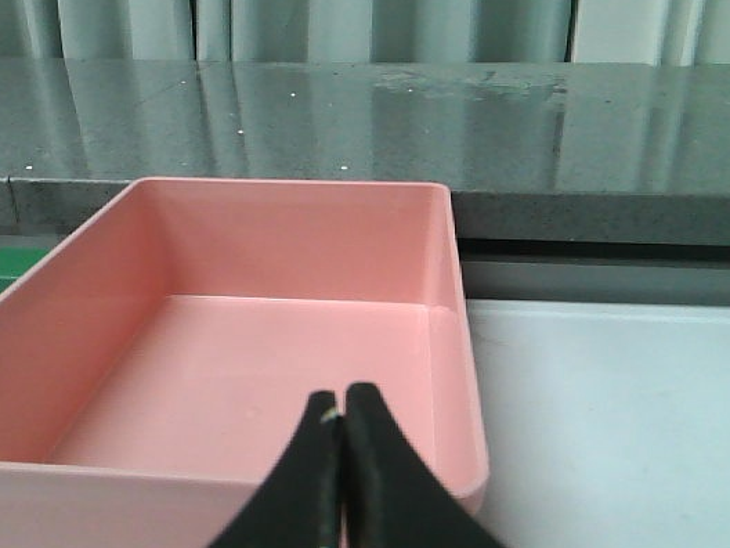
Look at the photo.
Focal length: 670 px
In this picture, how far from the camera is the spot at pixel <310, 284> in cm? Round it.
53
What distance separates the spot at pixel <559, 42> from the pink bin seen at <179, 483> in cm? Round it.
91
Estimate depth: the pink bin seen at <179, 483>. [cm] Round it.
23
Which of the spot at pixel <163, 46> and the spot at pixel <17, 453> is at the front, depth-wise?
spot at pixel <17, 453>
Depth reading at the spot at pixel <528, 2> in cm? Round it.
96
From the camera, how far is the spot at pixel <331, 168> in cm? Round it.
55
